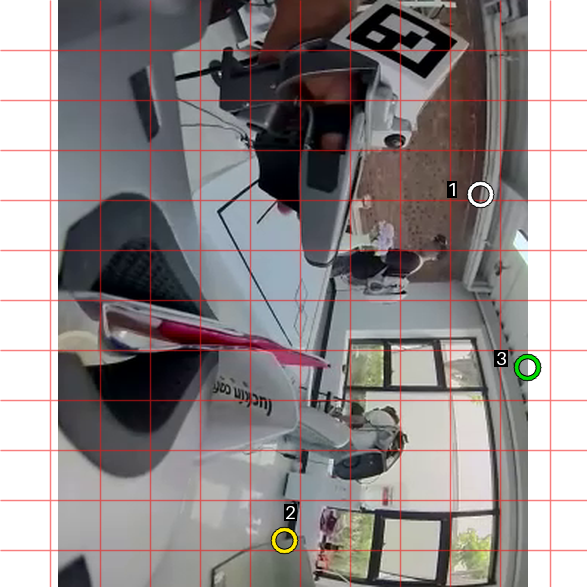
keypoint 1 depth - 2.49 metres
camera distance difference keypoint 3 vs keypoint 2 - 0.51 metres
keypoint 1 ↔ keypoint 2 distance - 4.77 metres
